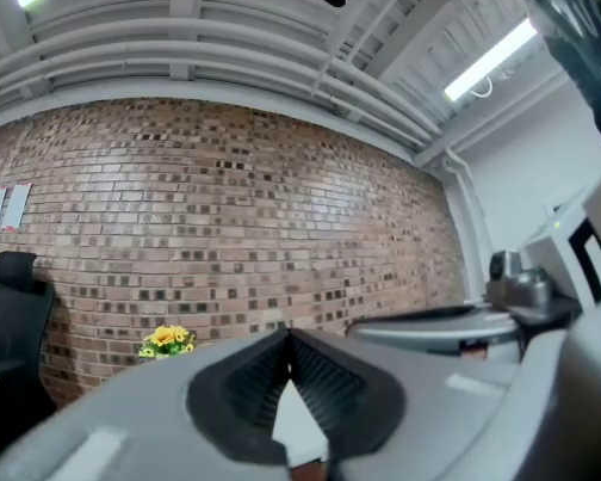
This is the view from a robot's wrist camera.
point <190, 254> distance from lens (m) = 0.682
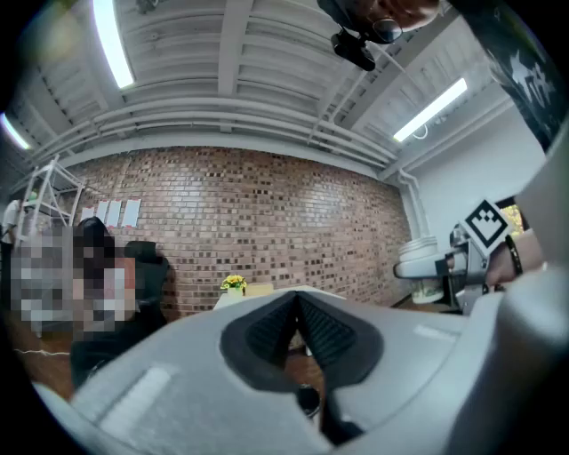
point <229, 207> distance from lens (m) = 1.180
